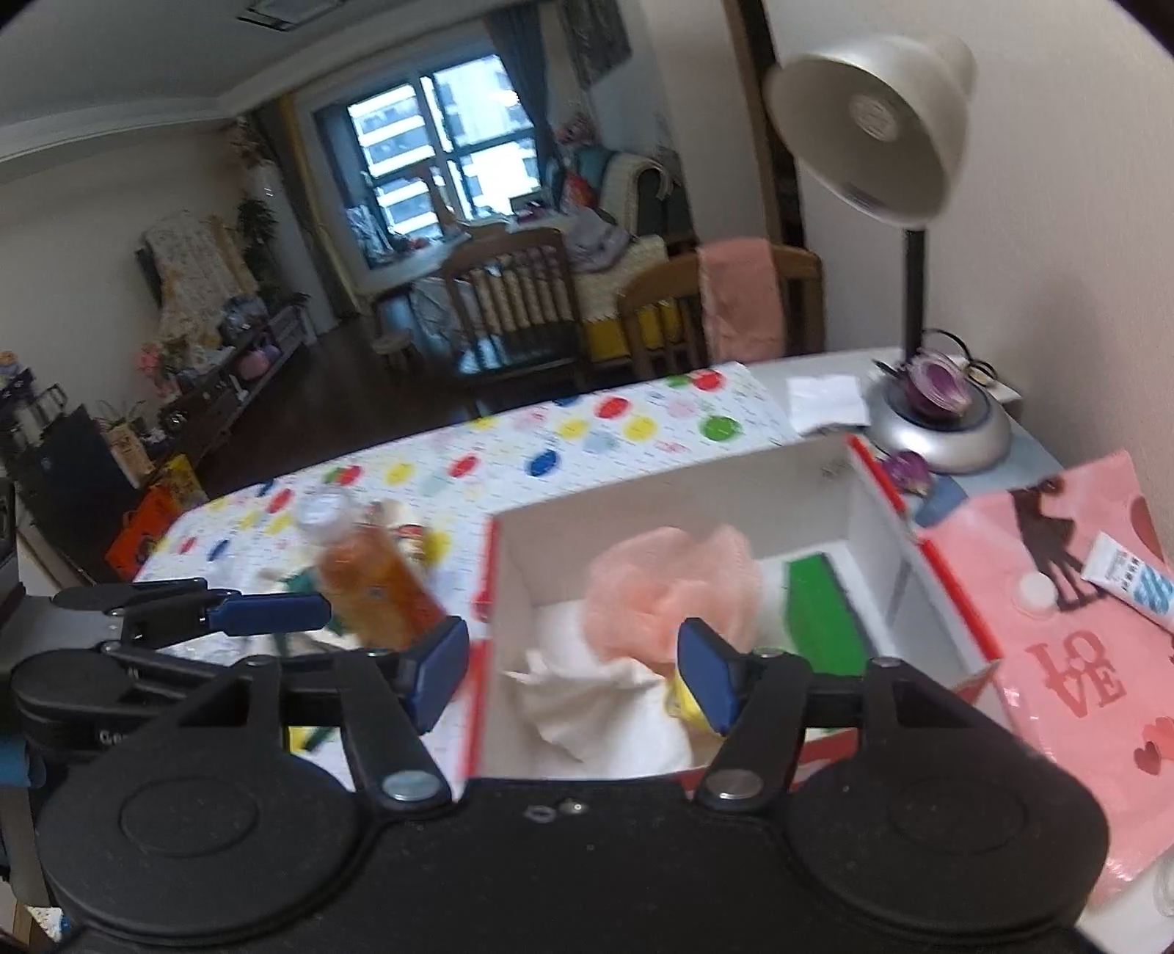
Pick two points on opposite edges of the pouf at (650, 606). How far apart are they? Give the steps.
Actual size: about 12.3 cm
Edge pixels: (583, 631), (759, 567)
Size in pixels = sqrt((759 - 583)^2 + (631 - 567)^2) = 187 px
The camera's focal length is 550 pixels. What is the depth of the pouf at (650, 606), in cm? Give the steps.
Distance from the camera = focal length * actual size / size in pixels = 550 * 12.3 / 187 = 36.2 cm
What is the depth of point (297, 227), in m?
3.959
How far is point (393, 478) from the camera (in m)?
0.689
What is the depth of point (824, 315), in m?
1.052
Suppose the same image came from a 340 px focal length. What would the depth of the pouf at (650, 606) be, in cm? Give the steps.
Distance from the camera = focal length * actual size / size in pixels = 340 * 12.3 / 187 = 22.4 cm
